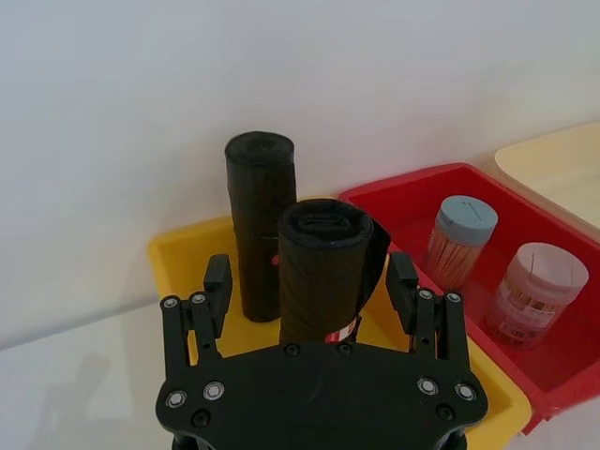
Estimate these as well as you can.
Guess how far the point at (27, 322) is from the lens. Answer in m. 0.30
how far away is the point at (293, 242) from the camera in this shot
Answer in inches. 7
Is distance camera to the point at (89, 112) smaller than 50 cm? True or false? true
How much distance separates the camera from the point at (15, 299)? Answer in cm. 28
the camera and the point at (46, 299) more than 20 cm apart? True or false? true
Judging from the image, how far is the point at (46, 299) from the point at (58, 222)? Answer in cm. 8
